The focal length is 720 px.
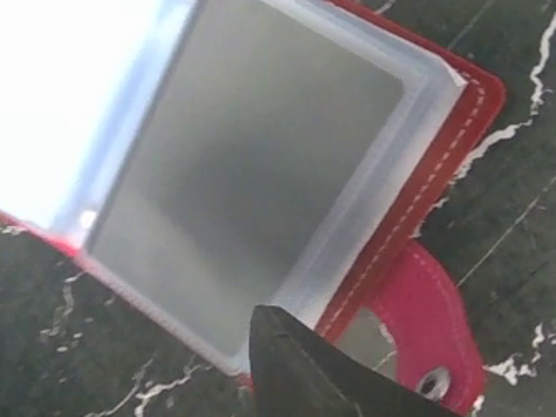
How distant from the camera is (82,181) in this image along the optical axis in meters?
0.20

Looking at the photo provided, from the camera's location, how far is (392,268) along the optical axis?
18.4 cm

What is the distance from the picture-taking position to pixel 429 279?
179mm

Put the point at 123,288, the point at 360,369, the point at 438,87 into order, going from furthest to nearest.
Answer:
the point at 123,288 → the point at 438,87 → the point at 360,369

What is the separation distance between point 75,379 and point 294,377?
14.2 centimetres

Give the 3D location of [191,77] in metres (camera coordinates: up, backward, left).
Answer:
(0.033, -0.181, 0.022)

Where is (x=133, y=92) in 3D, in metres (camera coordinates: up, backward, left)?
(0.031, -0.191, 0.039)

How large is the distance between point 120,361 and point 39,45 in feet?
0.33

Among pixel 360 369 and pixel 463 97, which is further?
pixel 463 97

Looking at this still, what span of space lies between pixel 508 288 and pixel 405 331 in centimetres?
2.5

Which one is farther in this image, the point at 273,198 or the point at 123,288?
the point at 123,288

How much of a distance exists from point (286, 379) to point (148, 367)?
0.11m

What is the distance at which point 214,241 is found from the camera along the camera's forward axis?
0.613ft

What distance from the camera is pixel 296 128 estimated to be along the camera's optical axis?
173 millimetres

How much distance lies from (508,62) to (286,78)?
0.158ft

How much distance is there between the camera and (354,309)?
7.47 inches

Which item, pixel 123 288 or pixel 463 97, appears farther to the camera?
pixel 123 288

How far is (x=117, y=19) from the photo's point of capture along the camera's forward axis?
188 millimetres

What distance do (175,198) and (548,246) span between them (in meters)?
0.09

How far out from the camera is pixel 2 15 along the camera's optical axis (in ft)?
0.64

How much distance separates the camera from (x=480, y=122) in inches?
6.81

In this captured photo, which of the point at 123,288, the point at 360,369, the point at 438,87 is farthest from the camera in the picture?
the point at 123,288

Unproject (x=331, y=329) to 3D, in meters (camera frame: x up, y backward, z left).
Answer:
(-0.031, -0.192, -0.013)
